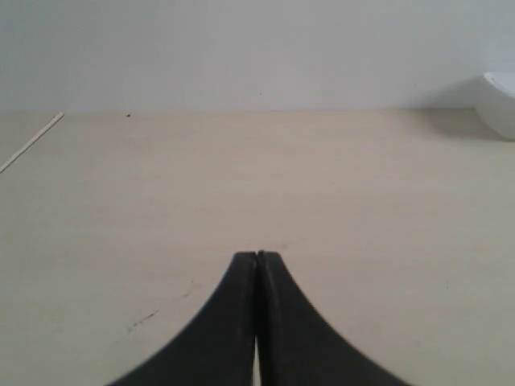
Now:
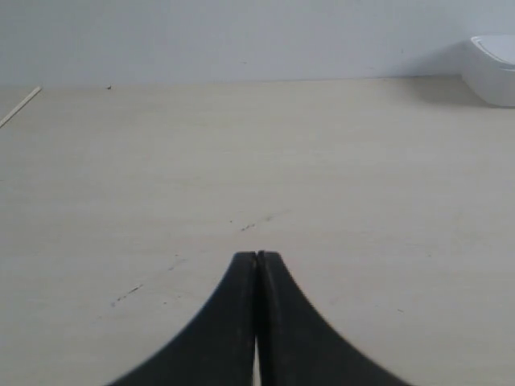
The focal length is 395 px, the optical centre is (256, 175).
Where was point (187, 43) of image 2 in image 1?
[205, 74]
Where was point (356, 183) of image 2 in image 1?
[372, 214]
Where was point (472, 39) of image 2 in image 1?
[485, 75]
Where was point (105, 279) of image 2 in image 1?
[121, 304]
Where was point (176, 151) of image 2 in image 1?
[192, 178]
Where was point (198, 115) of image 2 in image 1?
[214, 143]
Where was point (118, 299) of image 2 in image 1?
[133, 325]
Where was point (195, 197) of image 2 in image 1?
[211, 223]
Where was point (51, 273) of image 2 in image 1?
[68, 297]
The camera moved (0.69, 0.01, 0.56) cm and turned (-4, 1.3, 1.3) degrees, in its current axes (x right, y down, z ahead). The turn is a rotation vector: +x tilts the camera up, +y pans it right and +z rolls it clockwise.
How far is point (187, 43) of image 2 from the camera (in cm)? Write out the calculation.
Match in image 1: (205, 74)
Lens distortion: small
Without the rotation = (205, 74) rotated by (4, -1.3, -1.3) degrees = (192, 45)
Parallax in x = 192 - 187 = 5 px, too small to triangulate
Depth by eye ~ 61.5 cm
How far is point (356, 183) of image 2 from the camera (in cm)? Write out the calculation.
Match in image 1: (372, 214)
Lens distortion: small
Without the rotation = (372, 214) rotated by (4, -1.3, -1.3) degrees = (362, 184)
Parallax in x = 362 - 356 = 6 px, too small to triangulate
Depth by eye ~ 42.5 cm
